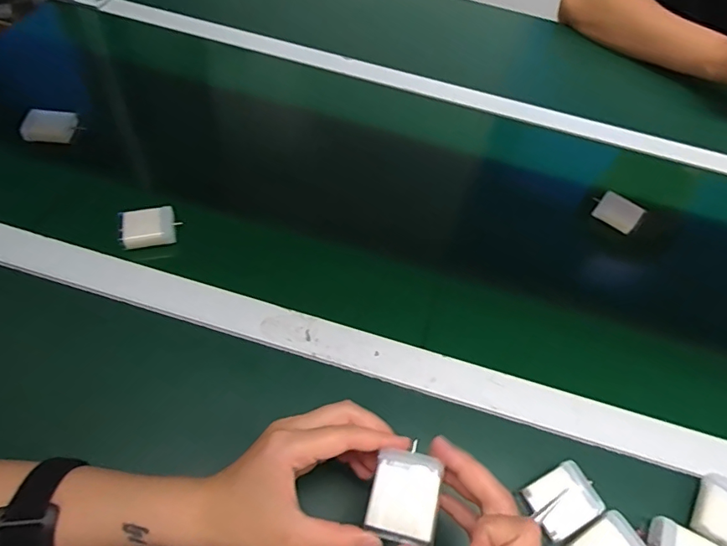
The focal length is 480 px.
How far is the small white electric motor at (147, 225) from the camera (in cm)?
47.9
